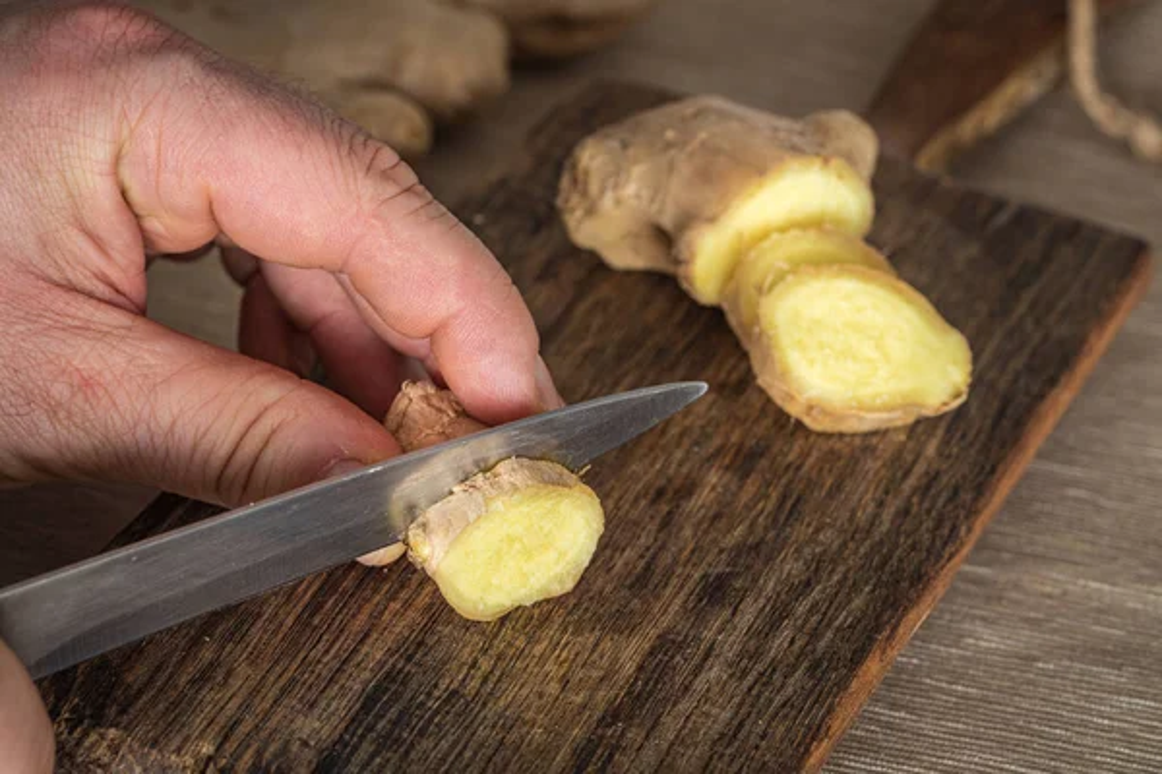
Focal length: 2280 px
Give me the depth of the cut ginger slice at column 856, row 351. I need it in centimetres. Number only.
42
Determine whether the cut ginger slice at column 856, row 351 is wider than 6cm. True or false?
false
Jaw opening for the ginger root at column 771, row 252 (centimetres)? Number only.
4
